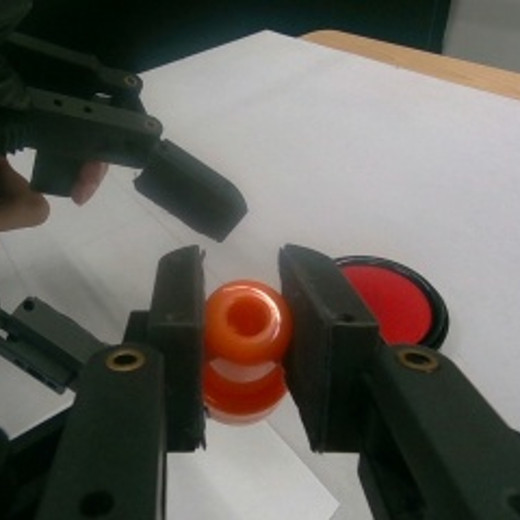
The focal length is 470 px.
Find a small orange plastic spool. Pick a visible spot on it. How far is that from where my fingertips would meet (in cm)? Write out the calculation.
Where the fingertips would meet: at (237, 286), depth ≈ 11.2 cm
Small orange plastic spool: at (248, 315), depth ≈ 9.1 cm
Forward = object depth - fingertip depth = 9.1 - 11.2 = -2.1 cm
Right of the fingertips ≈ 0.0 cm
Down from the fingertips ≈ 0.4 cm
Distance = √(forward² + right² + down²) = √((-2.1)² + 0.0² + 0.4²) = 2.1 cm
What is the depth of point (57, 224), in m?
0.321
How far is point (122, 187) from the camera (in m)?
0.345
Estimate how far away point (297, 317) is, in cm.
8.7
